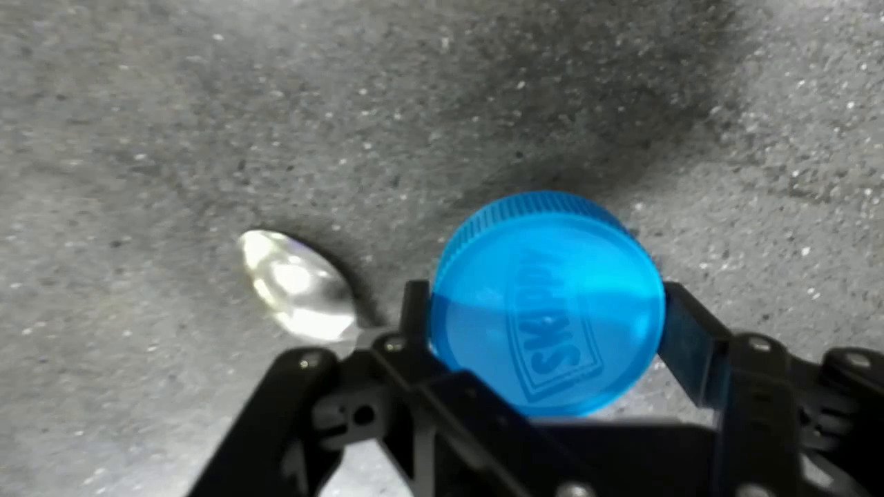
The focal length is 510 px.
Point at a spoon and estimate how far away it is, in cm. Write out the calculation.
Position in the image: (299, 284)
Opposite edges: (260, 230), (341, 342)
Span in the image = sqrt((341 - 260)**2 + (342 - 230)**2) = 138 px
Physical span ~ 5.7 cm
Depth = focal length * physical span / span in the image = 510 * 5.7 / 138 = 21.1 cm
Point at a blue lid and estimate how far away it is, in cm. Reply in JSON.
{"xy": [548, 306], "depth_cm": 15.1}
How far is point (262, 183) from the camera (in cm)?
19.2
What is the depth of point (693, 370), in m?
0.135
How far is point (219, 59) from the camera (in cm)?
17.5
